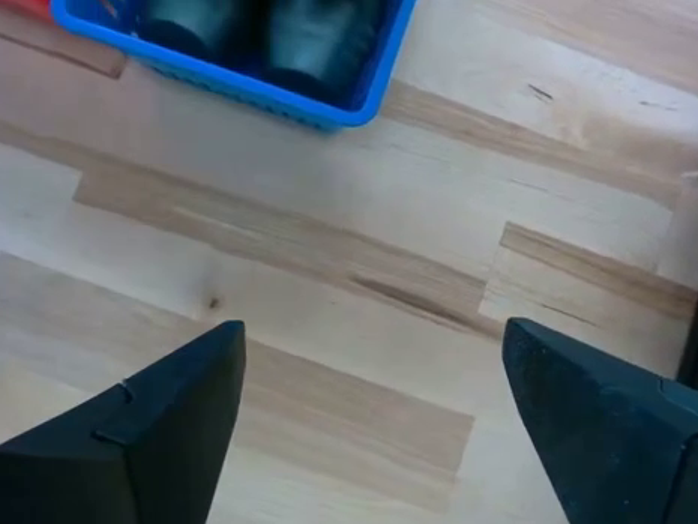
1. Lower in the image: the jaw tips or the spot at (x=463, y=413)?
the spot at (x=463, y=413)
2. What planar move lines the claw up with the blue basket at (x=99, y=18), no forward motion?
9.6 cm to the left, 7.8 cm up
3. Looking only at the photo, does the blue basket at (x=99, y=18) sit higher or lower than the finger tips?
higher
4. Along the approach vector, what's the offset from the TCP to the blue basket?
about 9.5 cm
